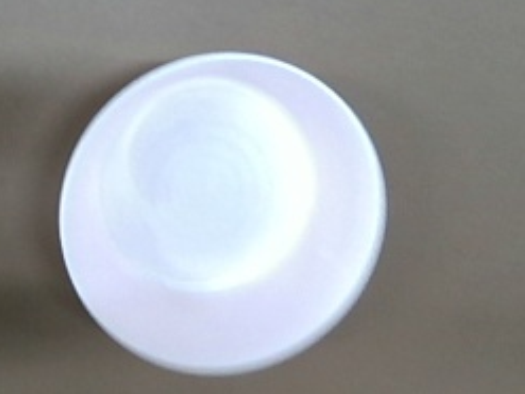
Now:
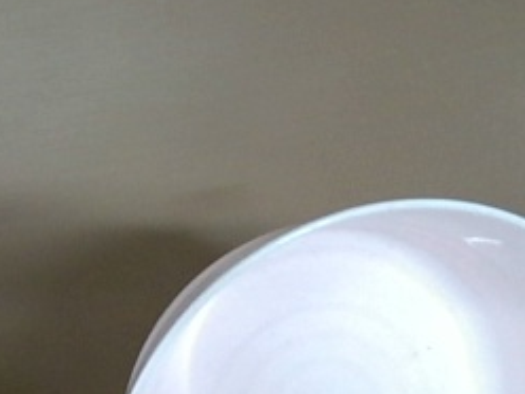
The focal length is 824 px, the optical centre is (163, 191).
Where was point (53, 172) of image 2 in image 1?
out of view
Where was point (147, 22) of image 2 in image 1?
out of view
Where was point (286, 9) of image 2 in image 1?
out of view
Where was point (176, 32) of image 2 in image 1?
out of view
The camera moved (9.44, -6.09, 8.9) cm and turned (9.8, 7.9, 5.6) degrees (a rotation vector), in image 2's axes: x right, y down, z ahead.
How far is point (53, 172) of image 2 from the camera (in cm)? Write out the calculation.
Match in image 1: out of view, so can't triangulate
Depth by eye ≈ 25.7 cm
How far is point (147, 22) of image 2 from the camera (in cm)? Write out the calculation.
Match in image 1: out of view, so can't triangulate
Depth by eye ≈ 26.2 cm
